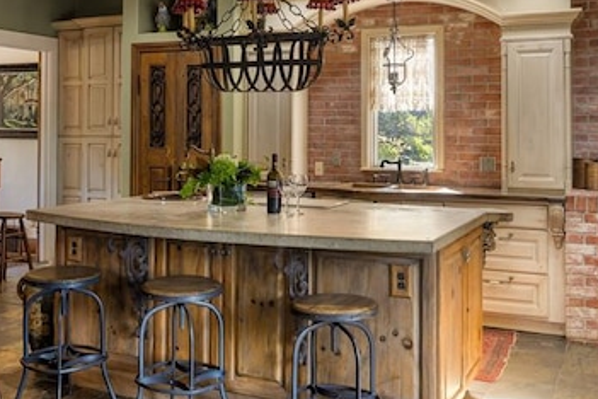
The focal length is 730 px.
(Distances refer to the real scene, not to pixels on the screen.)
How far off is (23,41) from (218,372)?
15.0 feet

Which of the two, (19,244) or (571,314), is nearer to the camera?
(571,314)

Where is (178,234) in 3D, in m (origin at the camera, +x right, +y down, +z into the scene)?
(-0.55, 0.16, 3.33)

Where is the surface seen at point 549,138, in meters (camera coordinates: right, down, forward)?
(1.77, -0.44, 5.36)

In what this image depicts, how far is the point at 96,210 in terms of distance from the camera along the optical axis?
3.88 m

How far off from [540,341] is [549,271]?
48 centimetres

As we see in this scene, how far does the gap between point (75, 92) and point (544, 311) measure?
4.72 metres

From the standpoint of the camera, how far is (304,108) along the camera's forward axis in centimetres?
638

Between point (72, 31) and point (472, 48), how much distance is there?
153 inches

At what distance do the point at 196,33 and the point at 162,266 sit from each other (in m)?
1.23

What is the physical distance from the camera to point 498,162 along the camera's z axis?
5881mm

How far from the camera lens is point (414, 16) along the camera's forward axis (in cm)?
609

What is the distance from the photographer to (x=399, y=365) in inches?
131

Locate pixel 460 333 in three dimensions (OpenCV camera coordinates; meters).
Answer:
(0.78, 0.64, 3.72)

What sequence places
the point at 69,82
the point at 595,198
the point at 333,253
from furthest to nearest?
the point at 69,82, the point at 595,198, the point at 333,253

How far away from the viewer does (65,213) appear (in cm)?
367

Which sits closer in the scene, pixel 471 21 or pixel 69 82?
pixel 471 21

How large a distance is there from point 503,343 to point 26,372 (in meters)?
3.11

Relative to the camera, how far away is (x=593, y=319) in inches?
204

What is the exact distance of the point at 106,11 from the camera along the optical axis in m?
7.36

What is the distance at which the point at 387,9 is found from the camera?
6.16 meters

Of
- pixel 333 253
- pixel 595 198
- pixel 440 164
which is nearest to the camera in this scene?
pixel 333 253

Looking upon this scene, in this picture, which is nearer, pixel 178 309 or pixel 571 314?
pixel 178 309
